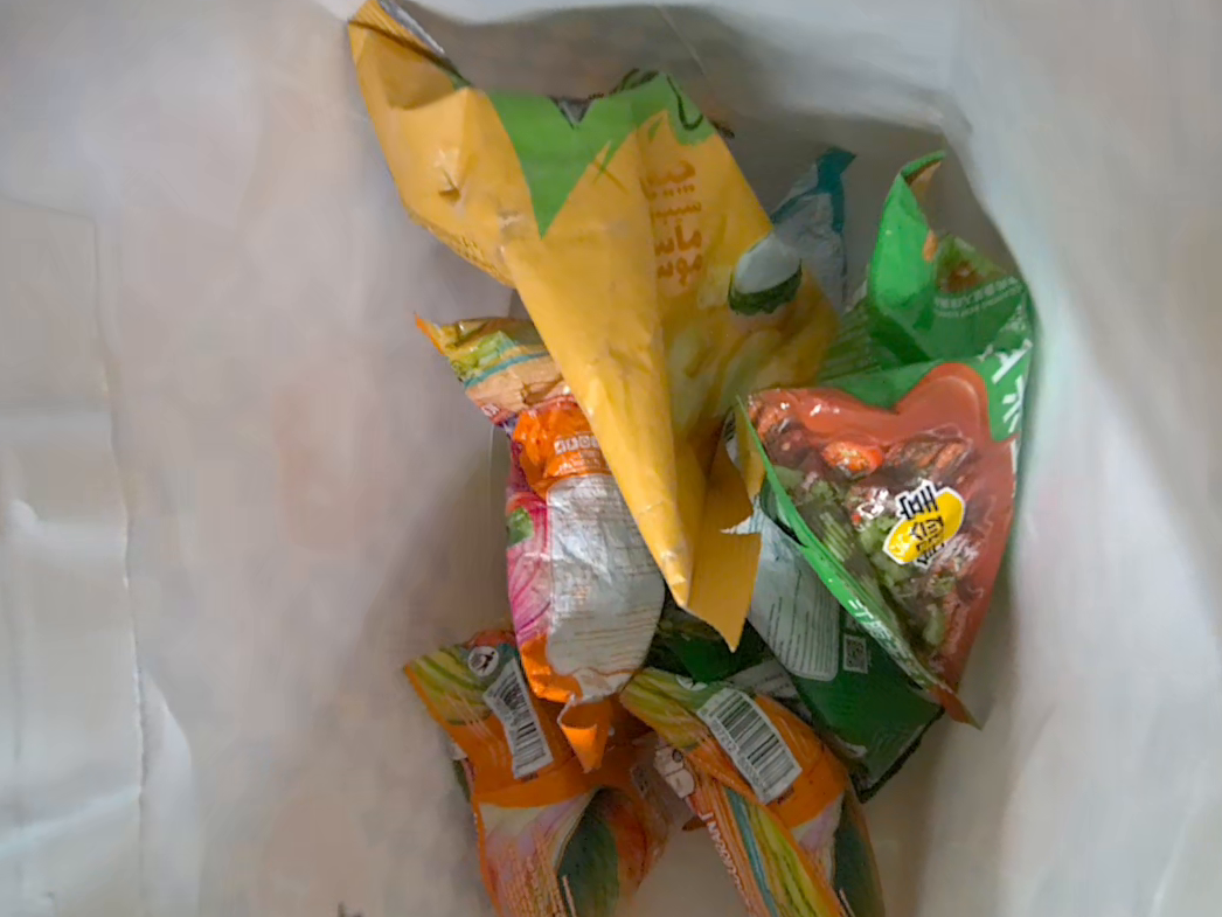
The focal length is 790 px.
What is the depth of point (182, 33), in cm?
16.0
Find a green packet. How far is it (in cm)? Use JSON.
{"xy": [888, 453], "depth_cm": 20.2}
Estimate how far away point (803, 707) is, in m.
0.283
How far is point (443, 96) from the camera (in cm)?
19.0
